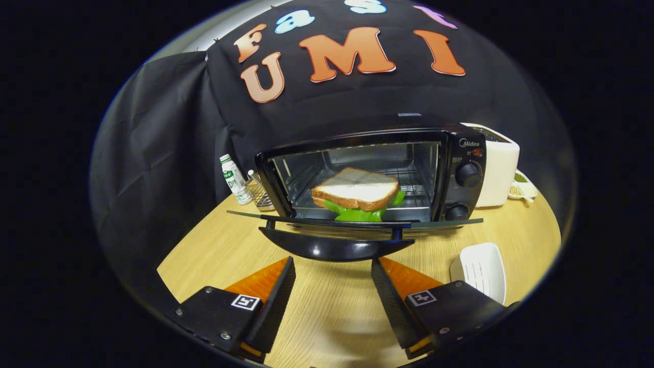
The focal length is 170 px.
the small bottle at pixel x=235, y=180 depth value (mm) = 454
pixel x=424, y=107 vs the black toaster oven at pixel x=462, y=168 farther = pixel x=424, y=107
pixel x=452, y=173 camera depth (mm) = 166
